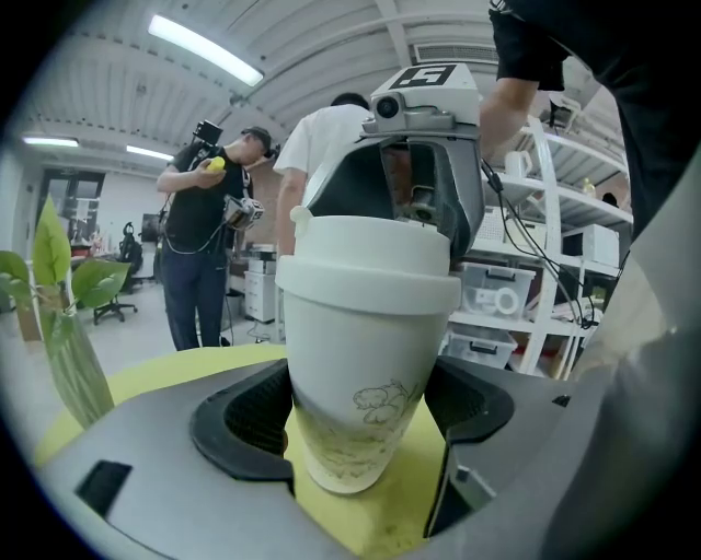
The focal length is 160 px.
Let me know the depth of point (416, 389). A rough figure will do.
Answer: Around 9 centimetres
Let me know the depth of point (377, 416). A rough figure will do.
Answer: Around 8 centimetres
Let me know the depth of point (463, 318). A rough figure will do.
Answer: Around 87 centimetres
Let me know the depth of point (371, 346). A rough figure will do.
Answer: Around 8 centimetres
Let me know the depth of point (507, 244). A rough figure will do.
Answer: Around 74 centimetres
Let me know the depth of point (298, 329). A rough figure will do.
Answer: Around 9 centimetres
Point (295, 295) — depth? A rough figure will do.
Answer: Around 8 centimetres
